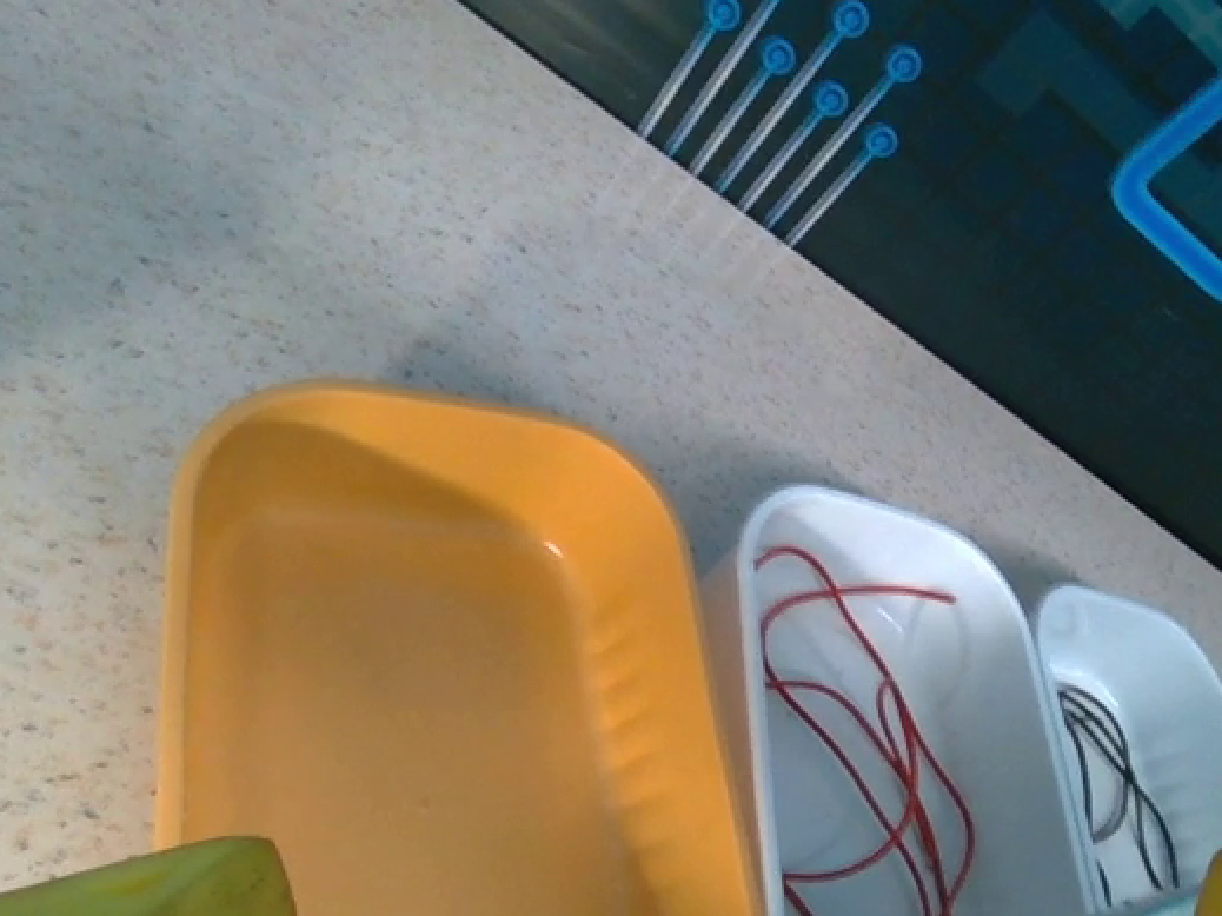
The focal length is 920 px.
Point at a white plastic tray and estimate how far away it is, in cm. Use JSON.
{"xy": [966, 665], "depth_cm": 44.6}
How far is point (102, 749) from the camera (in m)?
0.263
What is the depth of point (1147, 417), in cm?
62.7
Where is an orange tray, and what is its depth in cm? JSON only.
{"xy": [436, 669], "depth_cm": 32.6}
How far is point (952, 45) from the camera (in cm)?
47.1
